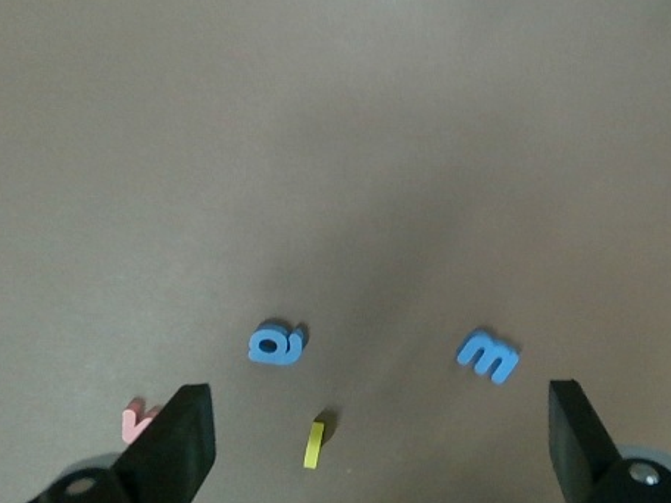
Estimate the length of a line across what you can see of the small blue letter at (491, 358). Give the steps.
Real size ≈ 3.6 cm
Edge pixels: (464, 342), (511, 370)
Size in pixels = √((511 - 464)² + (370 - 342)²) = 55 px
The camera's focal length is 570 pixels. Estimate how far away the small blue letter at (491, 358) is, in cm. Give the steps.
Depth = focal length · real size / size in pixels = 570 · 3.6 / 55 = 37.3 cm
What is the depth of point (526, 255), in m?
0.358
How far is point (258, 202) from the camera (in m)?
0.340
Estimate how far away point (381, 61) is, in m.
0.324
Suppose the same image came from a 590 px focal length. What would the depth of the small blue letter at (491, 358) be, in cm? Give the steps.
Depth = focal length · real size / size in pixels = 590 · 3.6 / 55 = 38.6 cm
